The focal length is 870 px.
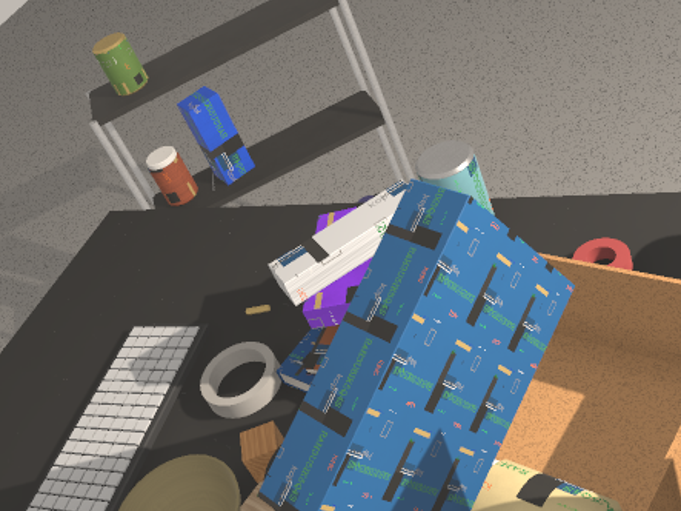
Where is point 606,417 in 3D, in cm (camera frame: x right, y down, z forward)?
(25.3, 15.5, 86.5)

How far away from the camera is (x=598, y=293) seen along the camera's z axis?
87.3 centimetres

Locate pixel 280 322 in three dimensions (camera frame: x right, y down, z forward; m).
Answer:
(-0.079, 0.087, 1.136)

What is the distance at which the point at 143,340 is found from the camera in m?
1.179

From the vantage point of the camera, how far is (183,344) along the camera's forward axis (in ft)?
3.755

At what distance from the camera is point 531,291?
71.3 cm

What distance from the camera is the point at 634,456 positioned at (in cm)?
82.6

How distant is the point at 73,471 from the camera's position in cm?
104.2

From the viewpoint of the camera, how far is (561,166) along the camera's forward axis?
2565 mm

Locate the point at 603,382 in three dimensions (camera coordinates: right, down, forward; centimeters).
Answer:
(26.0, 12.6, 89.6)

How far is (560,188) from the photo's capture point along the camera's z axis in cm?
249.8

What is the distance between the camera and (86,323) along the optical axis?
50.56 inches
